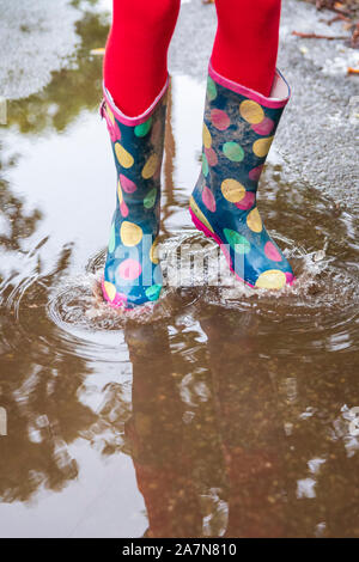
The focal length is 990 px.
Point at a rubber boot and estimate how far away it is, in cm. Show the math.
Pixel: (134, 205)
Edges: (132, 307), (165, 85)
Size in the image = √((165 − 132)² + (307 − 85)²) = 224 px
Real size ≈ 29.8 cm
Distance = focal length × real size / size in the image = 990 × 29.8 / 224 = 131.7 cm
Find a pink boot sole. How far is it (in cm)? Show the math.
Pixel: (223, 248)
Edges: (189, 212), (291, 285)
Size in the image = √((291 − 189)² + (285 − 212)²) = 125 px
Real size ≈ 18.2 cm
Distance = focal length × real size / size in the image = 990 × 18.2 / 125 = 144.1 cm
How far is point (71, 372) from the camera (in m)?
1.197
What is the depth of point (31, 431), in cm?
113.0
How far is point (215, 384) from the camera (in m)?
1.188
